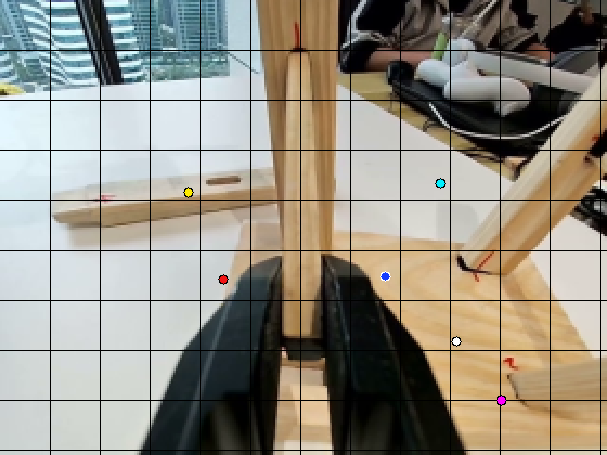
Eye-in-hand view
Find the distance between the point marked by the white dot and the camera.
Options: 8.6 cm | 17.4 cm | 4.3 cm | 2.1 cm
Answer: 17.4 cm
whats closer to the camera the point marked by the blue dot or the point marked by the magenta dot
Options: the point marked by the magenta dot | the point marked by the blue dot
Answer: the point marked by the magenta dot
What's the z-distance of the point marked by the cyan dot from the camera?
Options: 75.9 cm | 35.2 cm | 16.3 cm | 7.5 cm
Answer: 35.2 cm
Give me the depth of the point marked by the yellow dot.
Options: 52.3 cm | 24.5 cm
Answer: 24.5 cm
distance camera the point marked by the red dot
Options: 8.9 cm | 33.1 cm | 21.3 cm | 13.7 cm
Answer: 21.3 cm
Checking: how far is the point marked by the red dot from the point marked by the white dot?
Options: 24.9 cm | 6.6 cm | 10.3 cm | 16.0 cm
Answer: 16.0 cm
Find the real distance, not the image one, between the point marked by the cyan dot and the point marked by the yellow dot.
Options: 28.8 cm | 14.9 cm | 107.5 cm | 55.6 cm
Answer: 28.8 cm
